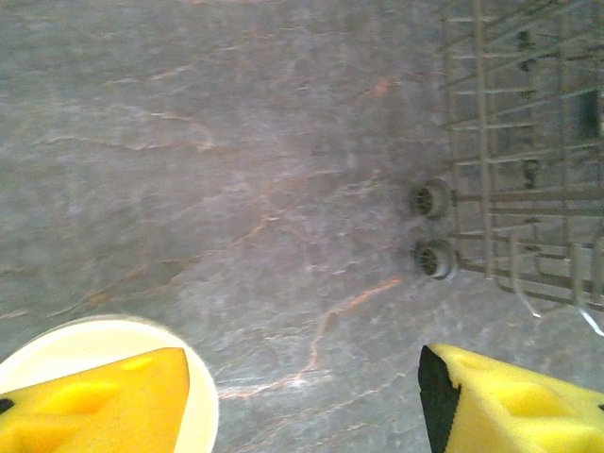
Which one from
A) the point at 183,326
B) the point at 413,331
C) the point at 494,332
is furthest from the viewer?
the point at 494,332

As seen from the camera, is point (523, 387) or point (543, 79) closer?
point (523, 387)

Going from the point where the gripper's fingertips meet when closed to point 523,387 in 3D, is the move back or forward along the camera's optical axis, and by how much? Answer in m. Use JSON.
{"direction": "back", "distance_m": 0.024}

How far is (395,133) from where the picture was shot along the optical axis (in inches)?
12.71

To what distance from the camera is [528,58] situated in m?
0.387

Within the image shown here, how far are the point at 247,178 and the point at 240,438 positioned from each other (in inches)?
7.58

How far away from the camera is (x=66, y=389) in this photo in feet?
0.232

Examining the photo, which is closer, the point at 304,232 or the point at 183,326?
the point at 183,326

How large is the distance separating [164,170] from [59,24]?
0.341 feet

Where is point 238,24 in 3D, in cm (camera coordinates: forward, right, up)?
(26.5, -4.3, 14.6)

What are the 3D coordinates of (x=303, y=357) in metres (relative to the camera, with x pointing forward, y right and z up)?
(0.293, 0.005, -0.103)

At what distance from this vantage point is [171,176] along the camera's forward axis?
25.0 cm

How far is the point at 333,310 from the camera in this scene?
303 mm

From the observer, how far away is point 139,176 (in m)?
0.242

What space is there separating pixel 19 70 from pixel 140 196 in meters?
0.097

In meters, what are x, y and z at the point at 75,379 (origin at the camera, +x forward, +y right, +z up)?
(0.073, -0.044, -0.030)

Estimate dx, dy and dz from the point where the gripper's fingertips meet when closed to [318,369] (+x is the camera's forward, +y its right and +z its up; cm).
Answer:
(20.5, 1.6, -8.0)

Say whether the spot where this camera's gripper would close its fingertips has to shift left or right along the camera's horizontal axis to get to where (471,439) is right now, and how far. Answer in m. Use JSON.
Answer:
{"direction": "right", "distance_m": 0.030}

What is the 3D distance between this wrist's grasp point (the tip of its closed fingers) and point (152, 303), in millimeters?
183

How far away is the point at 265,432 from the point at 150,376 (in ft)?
0.797

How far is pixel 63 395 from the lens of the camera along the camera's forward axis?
7.0cm

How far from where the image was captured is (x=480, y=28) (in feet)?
1.181

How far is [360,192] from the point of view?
310 mm

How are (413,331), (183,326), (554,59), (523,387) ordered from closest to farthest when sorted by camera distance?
1. (523,387)
2. (183,326)
3. (413,331)
4. (554,59)

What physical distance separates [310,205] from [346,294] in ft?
0.265

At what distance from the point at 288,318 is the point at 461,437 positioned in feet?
0.732
